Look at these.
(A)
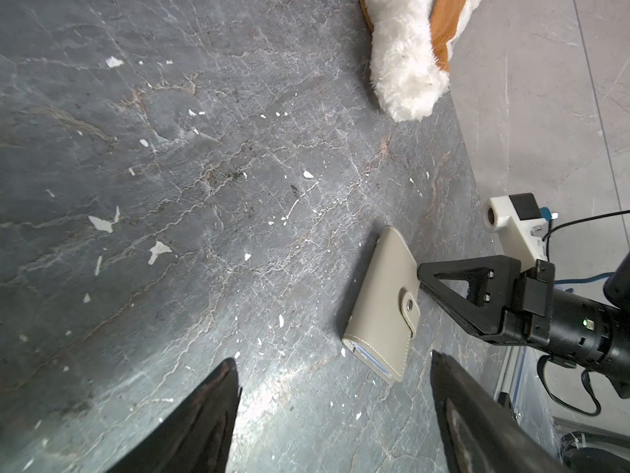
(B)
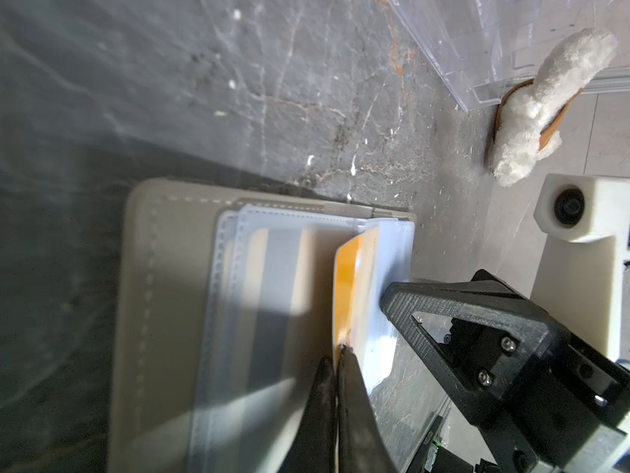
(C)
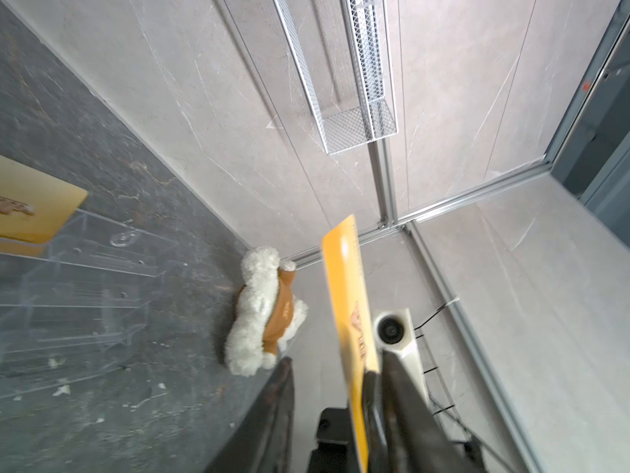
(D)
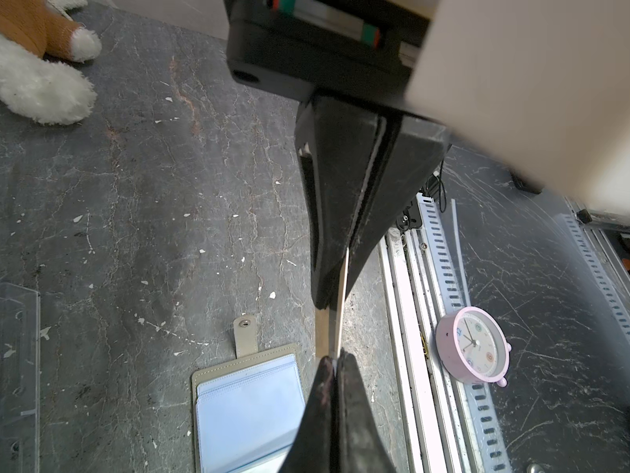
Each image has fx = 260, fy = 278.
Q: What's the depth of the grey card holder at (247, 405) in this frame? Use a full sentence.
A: The distance between the lens and the grey card holder at (247, 405) is 27.0 cm.
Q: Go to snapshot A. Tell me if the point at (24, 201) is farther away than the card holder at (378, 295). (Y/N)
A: N
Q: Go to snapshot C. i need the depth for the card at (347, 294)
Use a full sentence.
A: The card at (347, 294) appears at a camera distance of 9.5 cm.
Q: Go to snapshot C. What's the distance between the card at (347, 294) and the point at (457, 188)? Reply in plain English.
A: Straight-line distance, the card at (347, 294) to the point at (457, 188): 83.4 cm.
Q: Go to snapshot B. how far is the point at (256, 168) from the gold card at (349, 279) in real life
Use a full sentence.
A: As the crow flies, the gold card at (349, 279) to the point at (256, 168) is 4.9 cm.
